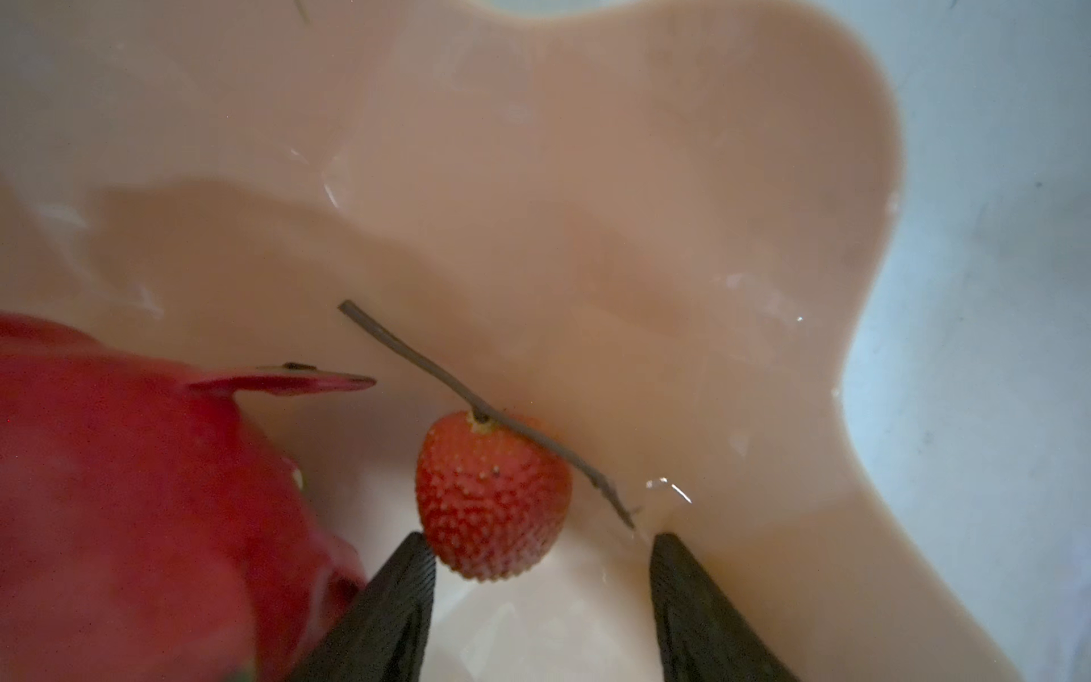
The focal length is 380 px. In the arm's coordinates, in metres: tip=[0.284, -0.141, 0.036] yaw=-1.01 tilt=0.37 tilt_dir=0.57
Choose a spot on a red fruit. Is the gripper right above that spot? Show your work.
Red fruit: pixel (494, 484)
Spot straight below the gripper: (544, 552)
Offset right in the image ≈ -0.012 m
Offset up in the image ≈ 0.018 m
Image right, in the arm's axes = (cos(yaw), sin(yaw)) = (cos(-1.01), sin(-1.01)) = (0.532, -0.847)
Image up, in the arm's axes = (-sin(yaw), cos(yaw)) = (0.847, 0.532)
Move = offset right × image right + offset up × image up = -0.012 × (0.532, -0.847) + 0.018 × (0.847, 0.532) = (0.009, 0.020) m
New position = tip + move = (0.284, -0.141) + (0.009, 0.020) = (0.293, -0.121) m
Distance to move = √(0.009² + 0.020²) = 0.022 m
Lined up (within 0.02 m)? 0.022 ≥ 0.02, so no
